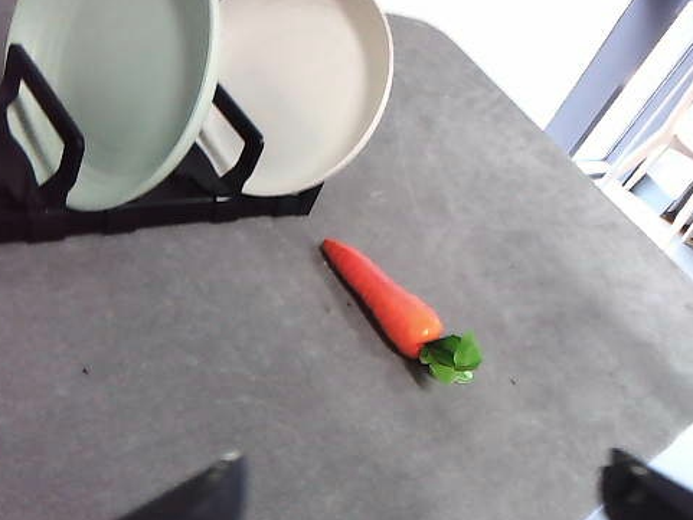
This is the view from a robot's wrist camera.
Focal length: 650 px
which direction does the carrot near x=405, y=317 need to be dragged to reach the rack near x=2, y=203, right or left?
left
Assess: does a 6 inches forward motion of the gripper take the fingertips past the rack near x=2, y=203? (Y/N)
N
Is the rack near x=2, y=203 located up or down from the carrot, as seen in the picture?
up
